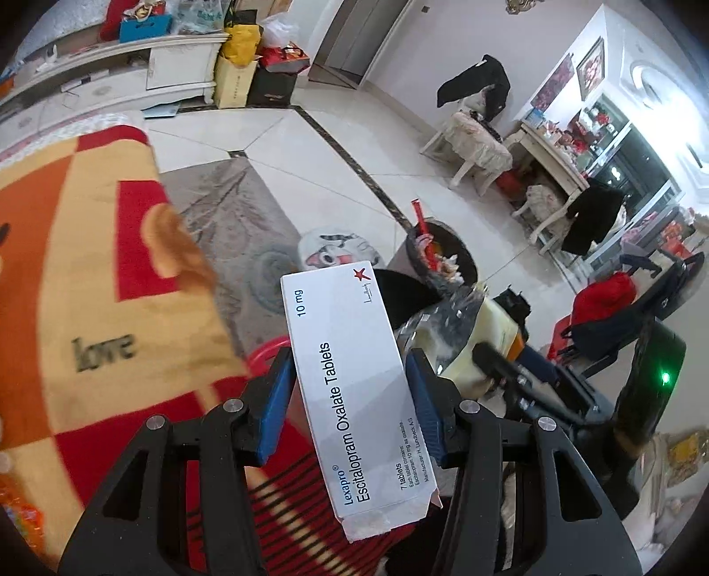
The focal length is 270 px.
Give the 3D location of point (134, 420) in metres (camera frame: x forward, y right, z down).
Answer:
(0.116, -0.137, 0.082)

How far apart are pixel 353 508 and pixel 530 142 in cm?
257.7

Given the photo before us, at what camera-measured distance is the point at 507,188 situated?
2.404 meters

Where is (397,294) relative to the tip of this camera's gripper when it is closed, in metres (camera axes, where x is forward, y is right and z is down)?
(0.194, 0.056, -0.029)

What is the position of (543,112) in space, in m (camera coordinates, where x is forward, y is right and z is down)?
(1.694, 1.834, -1.683)

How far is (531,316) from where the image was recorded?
1.387 meters

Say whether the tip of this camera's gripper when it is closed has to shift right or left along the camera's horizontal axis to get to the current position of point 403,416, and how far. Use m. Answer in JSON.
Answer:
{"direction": "right", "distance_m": 0.022}

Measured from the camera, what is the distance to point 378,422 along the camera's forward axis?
0.102 m

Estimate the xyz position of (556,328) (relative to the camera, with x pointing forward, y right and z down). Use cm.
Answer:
(85.4, 81.5, 15.7)

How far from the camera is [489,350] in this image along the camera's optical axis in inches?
6.63

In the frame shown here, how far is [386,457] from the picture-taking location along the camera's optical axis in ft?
0.312

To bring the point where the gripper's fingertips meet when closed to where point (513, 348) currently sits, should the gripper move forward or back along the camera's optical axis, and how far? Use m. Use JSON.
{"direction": "forward", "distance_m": 0.077}

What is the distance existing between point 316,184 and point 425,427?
3.900 feet

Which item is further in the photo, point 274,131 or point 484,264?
point 484,264

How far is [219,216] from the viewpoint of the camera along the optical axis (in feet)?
2.741

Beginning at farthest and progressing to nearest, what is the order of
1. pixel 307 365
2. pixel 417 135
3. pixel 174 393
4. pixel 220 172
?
pixel 417 135
pixel 220 172
pixel 174 393
pixel 307 365

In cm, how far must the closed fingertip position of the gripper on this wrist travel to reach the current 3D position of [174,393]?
11.9

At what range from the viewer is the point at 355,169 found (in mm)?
1363

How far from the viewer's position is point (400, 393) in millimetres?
108

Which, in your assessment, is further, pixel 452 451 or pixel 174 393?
pixel 174 393

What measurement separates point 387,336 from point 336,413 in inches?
1.60

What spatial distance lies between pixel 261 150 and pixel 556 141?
2.476m

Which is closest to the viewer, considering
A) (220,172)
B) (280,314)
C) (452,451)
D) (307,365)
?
(452,451)

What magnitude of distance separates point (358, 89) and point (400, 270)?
2.897 metres

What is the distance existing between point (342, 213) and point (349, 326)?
103.8cm

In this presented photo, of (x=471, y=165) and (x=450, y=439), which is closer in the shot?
(x=450, y=439)

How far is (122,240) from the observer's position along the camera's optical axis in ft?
0.561
